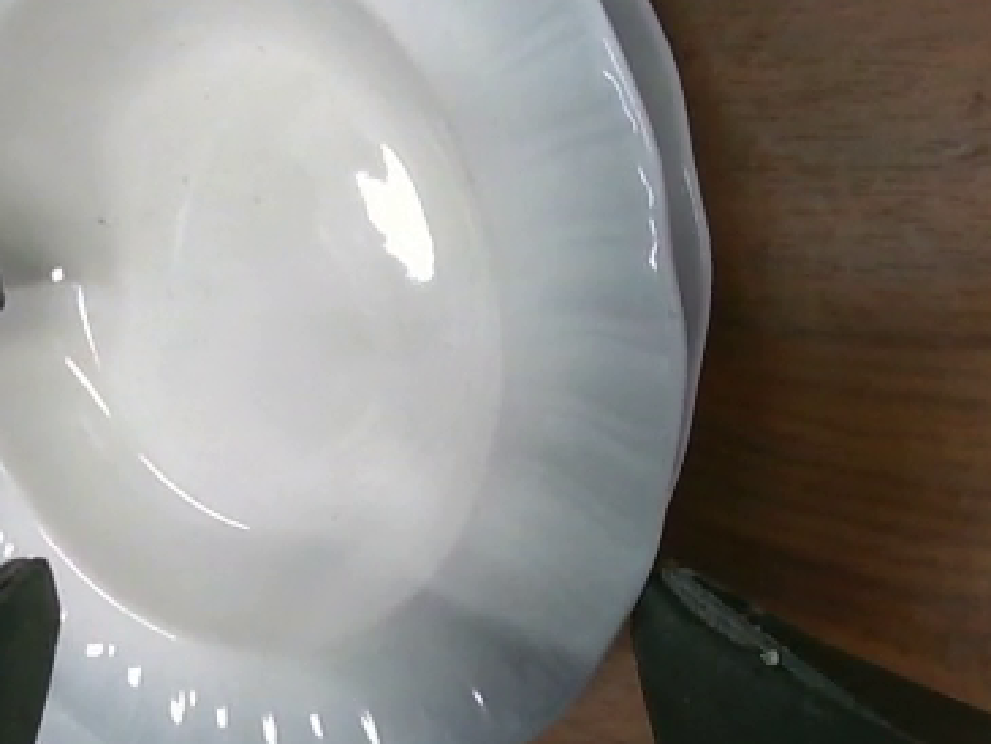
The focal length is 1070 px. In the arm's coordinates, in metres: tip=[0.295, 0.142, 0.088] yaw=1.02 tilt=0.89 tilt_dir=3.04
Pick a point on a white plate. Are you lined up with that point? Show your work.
White plate: pixel (256, 63)
Where the gripper would land if lowered vertically: (438, 542)
Error right in the picture ≈ -0.038 m
Error up in the picture ≈ 0.083 m
Picture right, in the arm's axes = (cos(yaw), sin(yaw)) = (cos(1.02), sin(1.02)) = (0.523, 0.852)
Picture up, in the arm's axes = (-sin(yaw), cos(yaw)) = (-0.852, 0.523)
Move = error right × picture right + error up × picture up = -0.038 × (0.523, 0.852) + 0.083 × (-0.852, 0.523) = (-0.091, 0.011) m
Target = tip + move = (0.295, 0.142) + (-0.091, 0.011) = (0.204, 0.153) m
Distance to move = √((-0.091)² + 0.011²) = 0.092 m
Lined up (within 0.02 m)? 0.092 ≥ 0.02, so no
